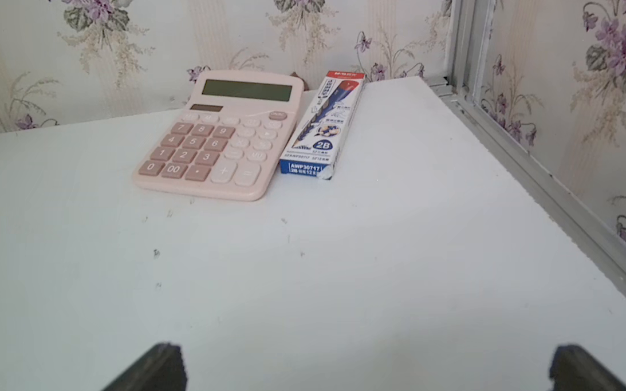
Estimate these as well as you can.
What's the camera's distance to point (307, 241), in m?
about 0.294m
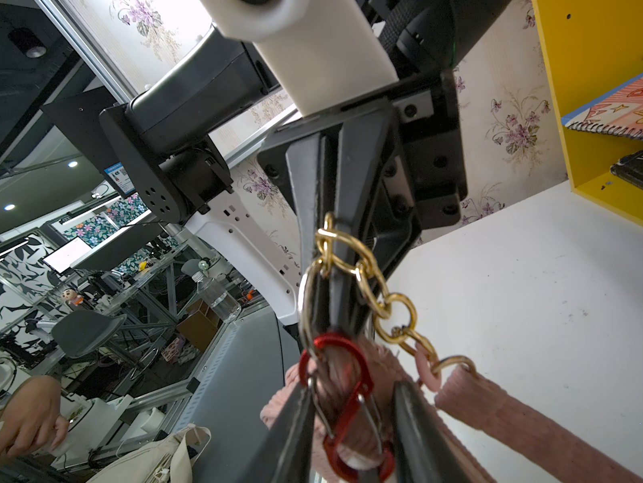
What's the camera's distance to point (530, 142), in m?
about 0.535m
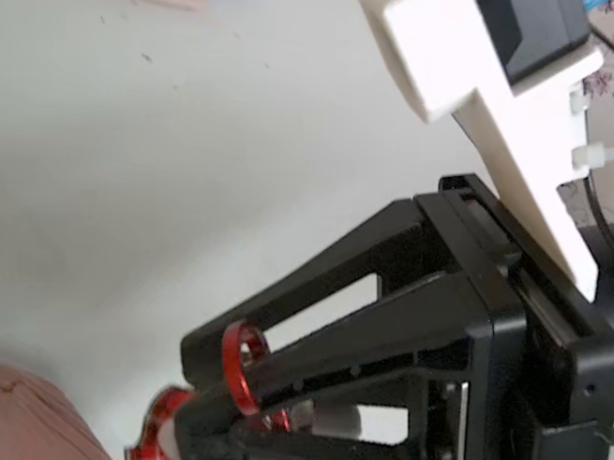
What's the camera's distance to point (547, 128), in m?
about 0.143m
